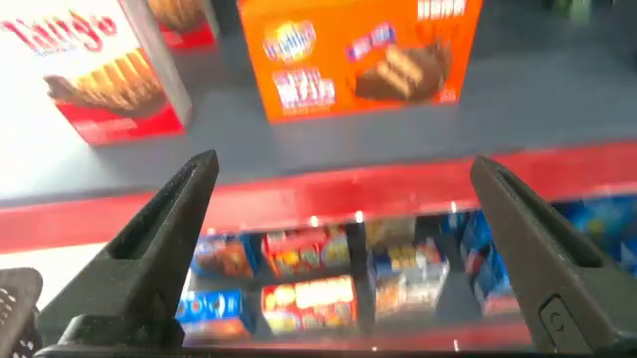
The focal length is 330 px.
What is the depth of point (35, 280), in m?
0.271
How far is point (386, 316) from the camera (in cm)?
53.8
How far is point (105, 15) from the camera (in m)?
0.220
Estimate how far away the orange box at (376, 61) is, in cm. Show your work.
True span ~ 16.8 cm
Edges: (252, 61), (467, 61)
Apparent span = 467 - 252 = 215 px
Depth = focal length * true span / apparent span = 330 * 16.8 / 215 = 25.8 cm
